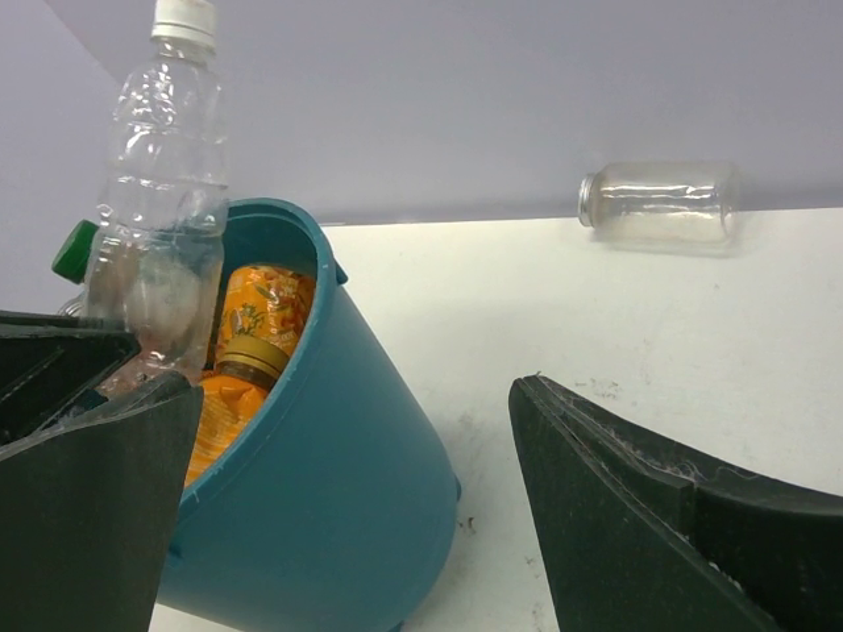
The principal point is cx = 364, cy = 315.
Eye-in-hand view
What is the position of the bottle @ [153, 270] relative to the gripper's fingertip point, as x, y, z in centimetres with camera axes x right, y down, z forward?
(-10.4, -4.1, 14.0)
